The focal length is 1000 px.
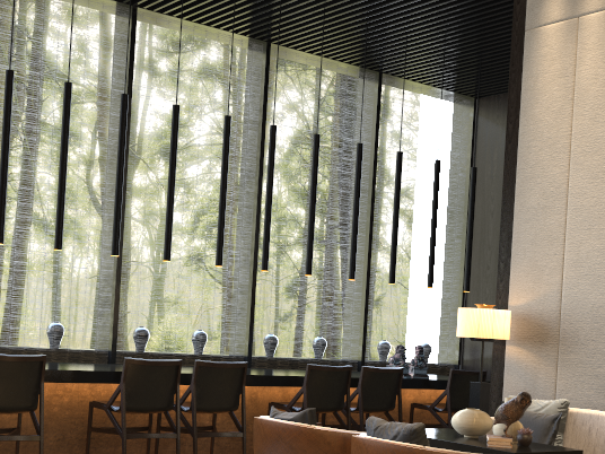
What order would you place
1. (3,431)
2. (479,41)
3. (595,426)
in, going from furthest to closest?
(479,41)
(3,431)
(595,426)

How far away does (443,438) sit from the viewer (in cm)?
564

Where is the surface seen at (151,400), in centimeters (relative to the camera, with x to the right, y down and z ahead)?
(-108, 124, 705)

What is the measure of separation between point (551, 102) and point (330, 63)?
3.98m

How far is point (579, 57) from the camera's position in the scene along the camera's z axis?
7.11 m

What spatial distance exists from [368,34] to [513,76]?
8.33 ft

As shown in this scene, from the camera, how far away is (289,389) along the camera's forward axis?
28.6 ft

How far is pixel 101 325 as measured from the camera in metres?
9.01

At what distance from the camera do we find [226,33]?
32.7 feet

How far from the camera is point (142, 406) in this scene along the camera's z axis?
7.02m

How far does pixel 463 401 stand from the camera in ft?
29.4

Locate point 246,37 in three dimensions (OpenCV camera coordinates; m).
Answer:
(-0.55, -1.85, 10.08)

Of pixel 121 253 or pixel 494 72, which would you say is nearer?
pixel 121 253

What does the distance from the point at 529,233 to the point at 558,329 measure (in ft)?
2.44

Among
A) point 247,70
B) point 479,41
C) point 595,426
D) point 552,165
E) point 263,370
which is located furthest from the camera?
point 247,70

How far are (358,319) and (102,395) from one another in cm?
391

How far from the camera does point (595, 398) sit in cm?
663

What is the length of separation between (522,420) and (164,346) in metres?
4.09

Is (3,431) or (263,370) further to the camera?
(263,370)

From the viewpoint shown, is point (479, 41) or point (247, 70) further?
point (247, 70)

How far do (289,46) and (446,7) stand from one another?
201 centimetres

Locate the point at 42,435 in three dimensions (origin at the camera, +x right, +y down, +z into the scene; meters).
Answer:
(-1.72, 1.37, 6.46)

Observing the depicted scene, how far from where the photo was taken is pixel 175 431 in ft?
23.3
